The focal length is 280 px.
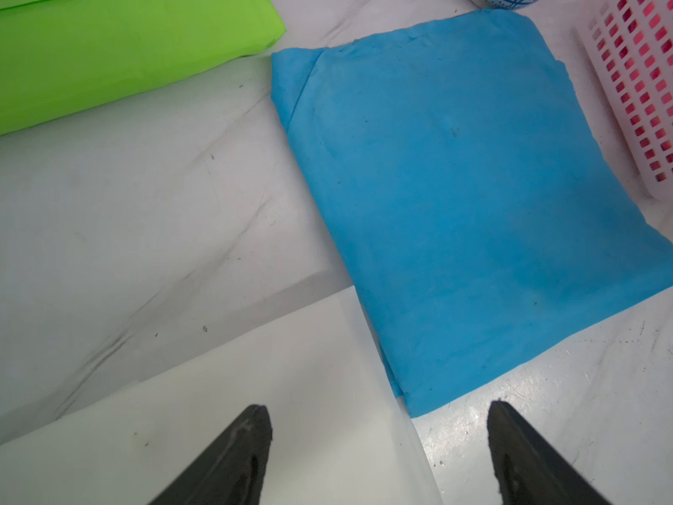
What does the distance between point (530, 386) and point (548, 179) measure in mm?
140

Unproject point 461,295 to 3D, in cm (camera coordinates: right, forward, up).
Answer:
(7.9, 16.9, -2.5)

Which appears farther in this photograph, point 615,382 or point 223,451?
point 615,382

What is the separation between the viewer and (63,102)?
6.47 inches

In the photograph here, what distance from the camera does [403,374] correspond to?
0.522 ft

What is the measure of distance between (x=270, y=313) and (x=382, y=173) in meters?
0.108

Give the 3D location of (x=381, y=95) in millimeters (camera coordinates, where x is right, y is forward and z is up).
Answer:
(32, 195, 103)

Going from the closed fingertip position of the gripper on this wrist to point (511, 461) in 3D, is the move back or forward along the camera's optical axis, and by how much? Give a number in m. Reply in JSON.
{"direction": "back", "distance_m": 0.023}

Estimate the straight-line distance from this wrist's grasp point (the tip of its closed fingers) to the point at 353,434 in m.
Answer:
0.065

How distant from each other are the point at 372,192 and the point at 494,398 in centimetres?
15.3

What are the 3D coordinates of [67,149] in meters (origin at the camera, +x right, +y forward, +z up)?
(-0.150, 0.177, 0.054)

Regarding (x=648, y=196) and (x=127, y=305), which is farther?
(x=648, y=196)

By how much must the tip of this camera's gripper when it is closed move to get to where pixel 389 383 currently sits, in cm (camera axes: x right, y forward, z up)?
(2.1, 6.6, -2.0)

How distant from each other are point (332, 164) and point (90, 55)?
5.48 inches

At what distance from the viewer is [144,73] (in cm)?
17.3

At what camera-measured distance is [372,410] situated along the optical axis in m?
0.149

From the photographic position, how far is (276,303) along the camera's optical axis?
0.176 meters

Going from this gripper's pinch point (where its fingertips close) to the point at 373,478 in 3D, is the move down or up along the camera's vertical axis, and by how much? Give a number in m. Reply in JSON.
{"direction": "down", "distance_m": 0.058}

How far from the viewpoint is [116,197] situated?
6.92 inches

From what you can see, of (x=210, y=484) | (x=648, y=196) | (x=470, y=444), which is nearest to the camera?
(x=210, y=484)

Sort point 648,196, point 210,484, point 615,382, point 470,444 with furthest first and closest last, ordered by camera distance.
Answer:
1. point 648,196
2. point 615,382
3. point 470,444
4. point 210,484

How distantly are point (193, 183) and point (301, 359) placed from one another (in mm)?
119

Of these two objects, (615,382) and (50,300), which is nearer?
(50,300)

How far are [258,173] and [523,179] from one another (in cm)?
18.4

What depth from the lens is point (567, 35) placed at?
25.4 centimetres

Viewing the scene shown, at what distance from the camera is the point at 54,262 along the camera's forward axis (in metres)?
0.166

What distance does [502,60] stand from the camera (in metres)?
0.211
